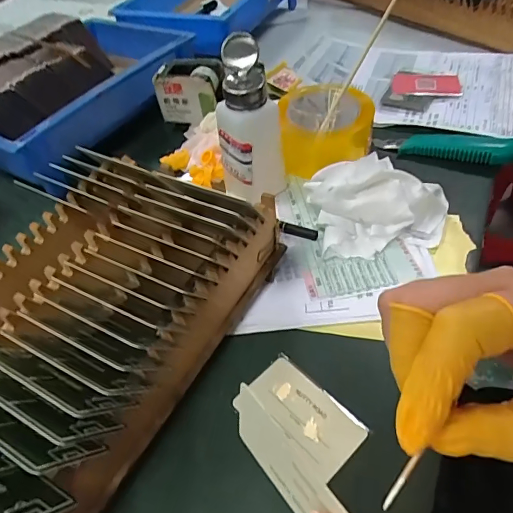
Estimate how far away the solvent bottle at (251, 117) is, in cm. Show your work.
Endpoints: (237, 32), (257, 202)
Physical size ≈ 16.5 cm
Size in the image = √((257 − 237)² + (202 − 32)²) = 171 px
Focal length ≈ 430 px
Distance from the camera = focal length × physical size / size in the image = 430 × 16.5 / 171 = 41.5 cm
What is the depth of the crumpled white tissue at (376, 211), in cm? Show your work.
Endpoints: (307, 202), (448, 202)
Physical size ≈ 13.1 cm
Size in the image = 448 − 307 = 141 px
Distance from the camera = focal length × physical size / size in the image = 430 × 13.1 / 141 = 40.0 cm
